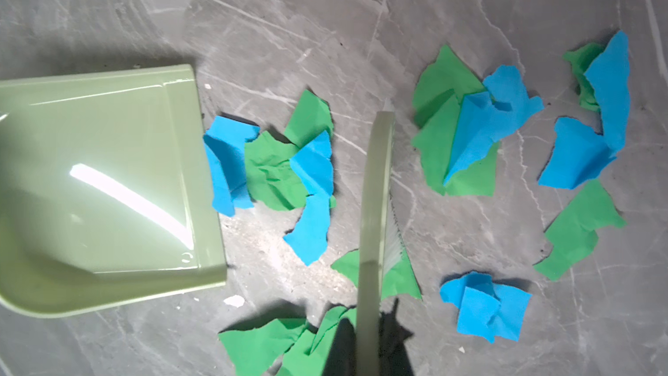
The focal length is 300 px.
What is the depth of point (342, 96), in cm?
18.6
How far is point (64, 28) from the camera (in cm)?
16.4
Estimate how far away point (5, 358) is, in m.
0.202
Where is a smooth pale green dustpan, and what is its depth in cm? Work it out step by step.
Pixel: (70, 161)
Edges: (53, 77), (76, 313)
Size in the image = √((76 − 53)² + (313 − 77)²) = 237 px
Actual size ≈ 12.9 cm
Distance from the camera = focal length × actual size / size in the image = 300 × 12.9 / 237 = 16.3 cm
